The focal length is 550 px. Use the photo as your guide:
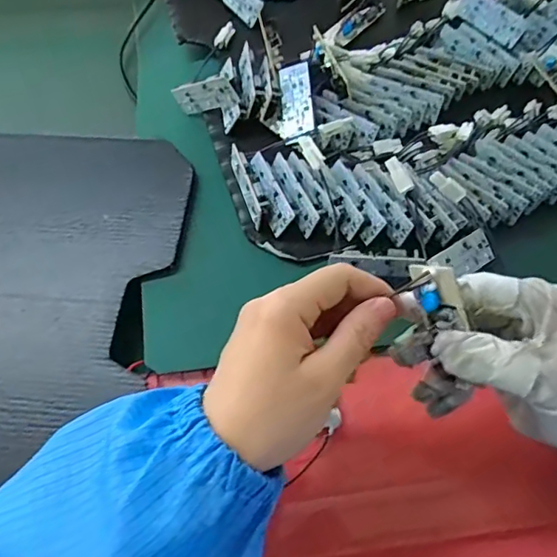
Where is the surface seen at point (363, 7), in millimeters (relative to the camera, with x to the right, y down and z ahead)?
(78, -249, 491)

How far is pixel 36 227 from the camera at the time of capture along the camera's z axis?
1.331 ft

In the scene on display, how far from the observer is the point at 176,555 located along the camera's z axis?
0.229 m

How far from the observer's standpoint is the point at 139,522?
22.4 cm

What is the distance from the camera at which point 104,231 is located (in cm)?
40.1

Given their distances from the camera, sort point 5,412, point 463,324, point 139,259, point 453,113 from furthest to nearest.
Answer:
1. point 453,113
2. point 139,259
3. point 5,412
4. point 463,324

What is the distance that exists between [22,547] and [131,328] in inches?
6.16

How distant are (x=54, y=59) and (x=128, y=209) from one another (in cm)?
21.8

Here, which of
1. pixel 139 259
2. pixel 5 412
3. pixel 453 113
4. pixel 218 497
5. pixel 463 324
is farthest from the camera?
pixel 453 113

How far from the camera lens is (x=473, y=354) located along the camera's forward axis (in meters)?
0.258

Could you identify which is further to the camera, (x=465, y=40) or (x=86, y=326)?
(x=465, y=40)

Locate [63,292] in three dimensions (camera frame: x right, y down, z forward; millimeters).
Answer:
(-147, 9, 382)

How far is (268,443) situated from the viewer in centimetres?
23.8

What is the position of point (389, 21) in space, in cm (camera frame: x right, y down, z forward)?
(10.5, -24.4, 50.7)

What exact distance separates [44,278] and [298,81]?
0.236 m

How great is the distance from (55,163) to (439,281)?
0.316 m

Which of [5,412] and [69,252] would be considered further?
[69,252]

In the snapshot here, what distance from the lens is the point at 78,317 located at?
37.3 cm

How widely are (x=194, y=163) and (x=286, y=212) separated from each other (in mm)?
97

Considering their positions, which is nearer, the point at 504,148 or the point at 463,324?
the point at 463,324

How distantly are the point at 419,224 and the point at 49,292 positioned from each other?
0.850 ft

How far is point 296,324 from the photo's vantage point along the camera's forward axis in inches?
9.61

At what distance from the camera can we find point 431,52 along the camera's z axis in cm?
45.3
